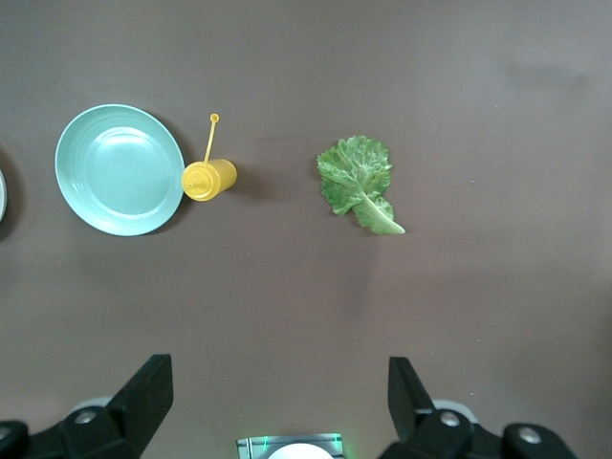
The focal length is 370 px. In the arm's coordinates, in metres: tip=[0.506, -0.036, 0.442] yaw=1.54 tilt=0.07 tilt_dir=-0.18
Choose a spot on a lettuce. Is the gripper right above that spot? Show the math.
Lettuce: pixel (354, 167)
Going straight down, the gripper lands at: (301, 217)
Offset right in the image: about 0.082 m
Offset up in the image: about 0.079 m
Image right, in the arm's axes = (cos(yaw), sin(yaw)) = (cos(1.54), sin(1.54)) = (0.031, 1.000)
Image up, in the arm's axes = (-sin(yaw), cos(yaw)) = (-1.000, 0.031)
Move = offset right * image right + offset up * image up = 0.082 * (0.031, 1.000) + 0.079 * (-1.000, 0.031) = (-0.076, 0.084) m
Goal = tip + move = (0.506, -0.036) + (-0.076, 0.084) = (0.430, 0.048) m
Distance to move = sqrt((-0.076)^2 + 0.084^2) = 0.113 m
Lined up (within 0.02 m)? 0.113 >= 0.02, so no
